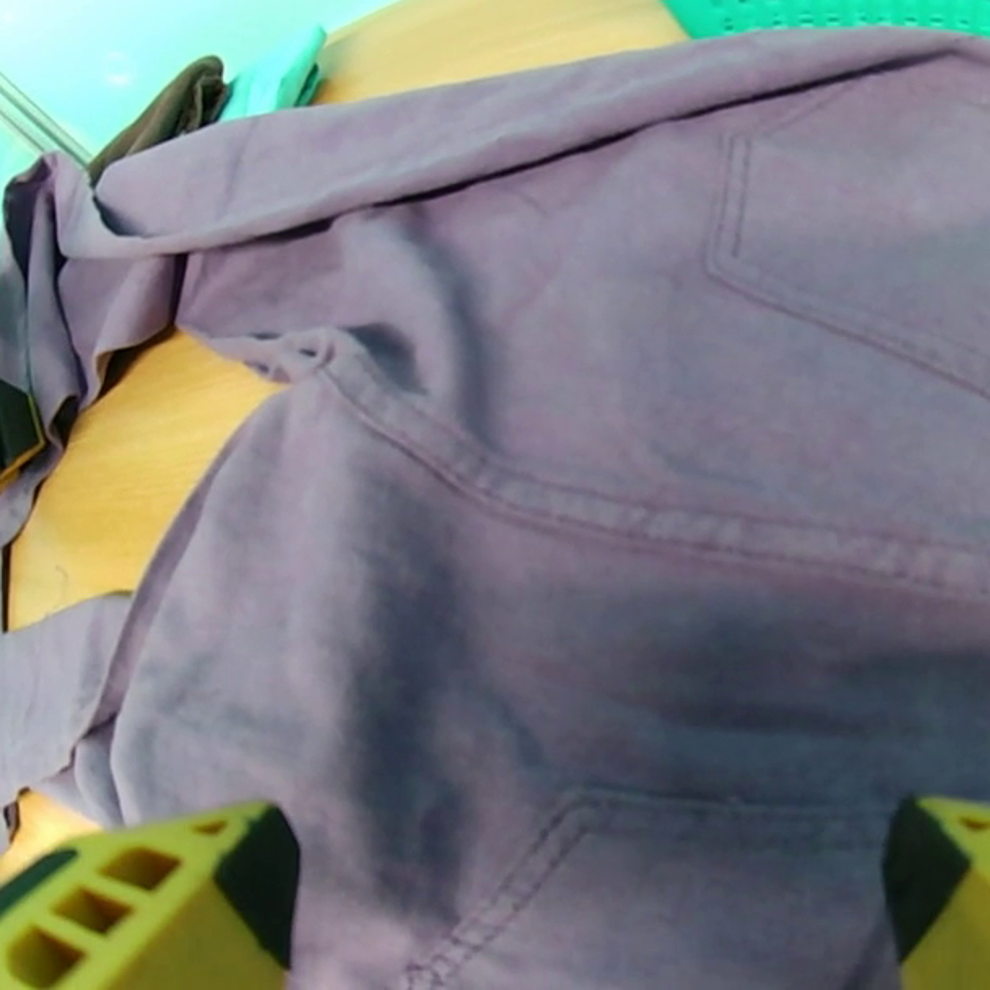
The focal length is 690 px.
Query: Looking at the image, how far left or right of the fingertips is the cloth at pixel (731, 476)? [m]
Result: right: 0.030 meters
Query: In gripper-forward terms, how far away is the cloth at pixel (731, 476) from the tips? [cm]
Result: 8.6 centimeters
